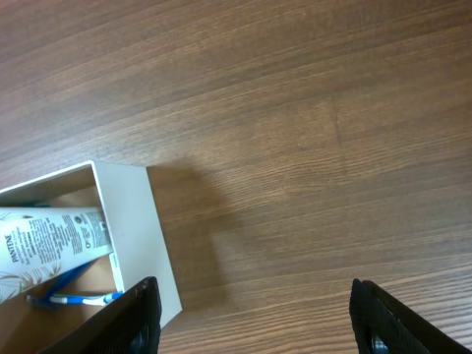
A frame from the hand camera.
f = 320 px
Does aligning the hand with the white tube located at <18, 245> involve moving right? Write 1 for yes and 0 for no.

0

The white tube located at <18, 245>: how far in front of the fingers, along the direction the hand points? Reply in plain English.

Moving straight along its axis, the tool tip reaches the level of the white tube located at <18, 245> after 12.3 cm.

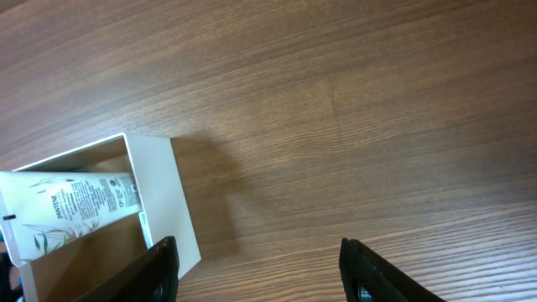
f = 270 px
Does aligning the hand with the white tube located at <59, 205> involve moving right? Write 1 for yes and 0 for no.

0

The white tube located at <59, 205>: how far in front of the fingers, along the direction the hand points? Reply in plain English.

Moving straight along its axis, the tool tip reaches the level of the white tube located at <59, 205> after 12.3 cm.

